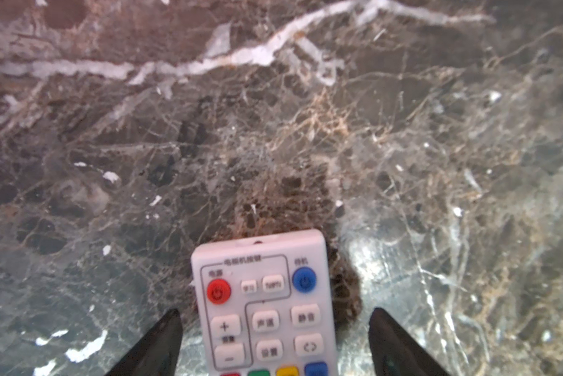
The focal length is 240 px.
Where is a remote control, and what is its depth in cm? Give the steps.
Pixel: (262, 278)
Edges: (202, 332), (332, 315)
Apparent span = sqrt((332 - 202)**2 + (332 - 315)**2) = 131 px
True span ~ 4.9 cm
Depth = focal length * true span / apparent span = 240 * 4.9 / 131 = 9.0 cm
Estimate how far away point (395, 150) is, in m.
0.097
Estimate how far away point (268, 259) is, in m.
0.087
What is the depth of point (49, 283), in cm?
10.2
